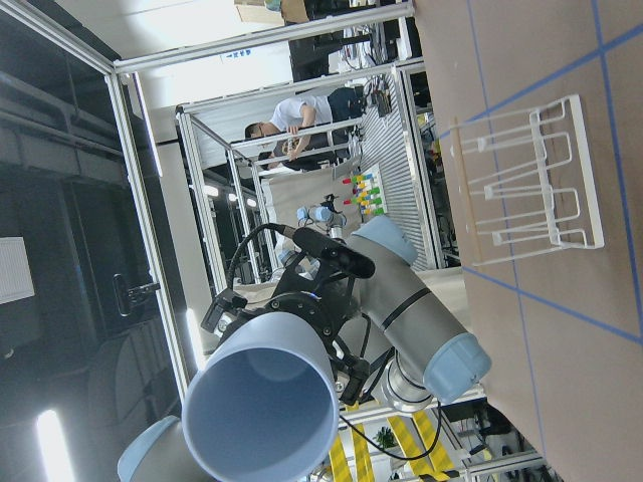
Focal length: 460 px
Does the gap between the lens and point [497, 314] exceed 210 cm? No
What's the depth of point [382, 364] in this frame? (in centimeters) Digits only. 65.6
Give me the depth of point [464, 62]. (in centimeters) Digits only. 108.2
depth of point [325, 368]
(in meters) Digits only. 0.298
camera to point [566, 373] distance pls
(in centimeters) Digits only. 89.9
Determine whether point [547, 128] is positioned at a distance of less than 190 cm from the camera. Yes
